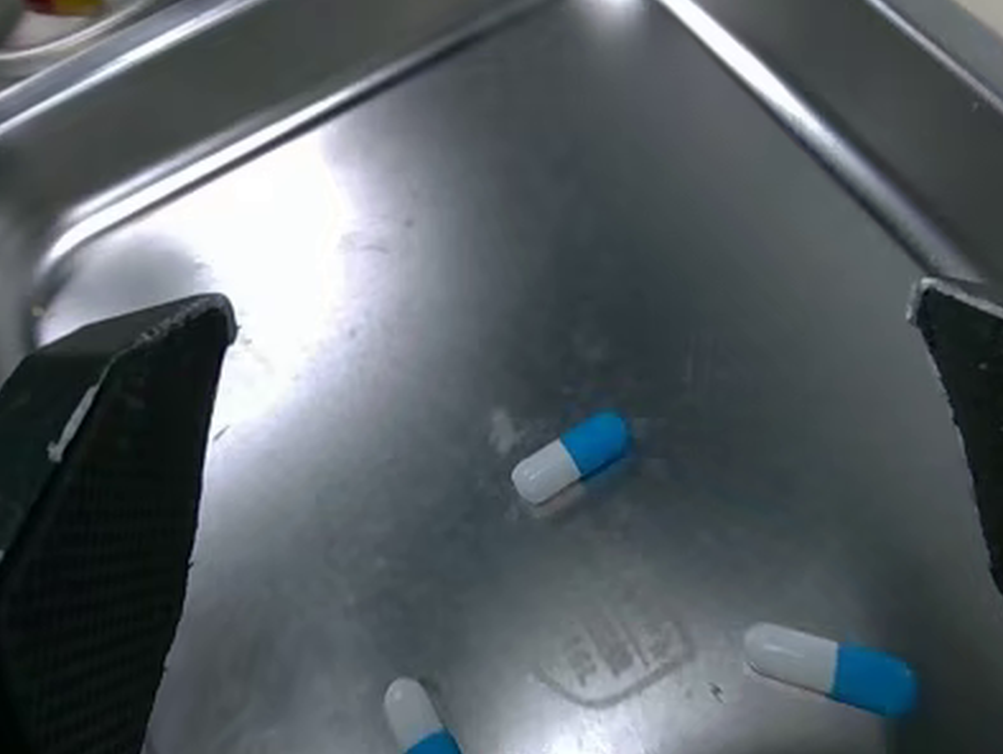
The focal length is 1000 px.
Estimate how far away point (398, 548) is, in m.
0.165
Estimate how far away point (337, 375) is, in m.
0.187
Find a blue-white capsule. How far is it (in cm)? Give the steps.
Location: (594, 444)
Edges: (516, 488), (624, 426)
Apparent size = sqrt((624 - 516)**2 + (488 - 426)**2) = 125 px
True size ~ 2.1 cm
Depth = focal length * true size / apparent size = 1000 * 2.1 / 125 = 16.8 cm
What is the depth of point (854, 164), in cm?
19.2
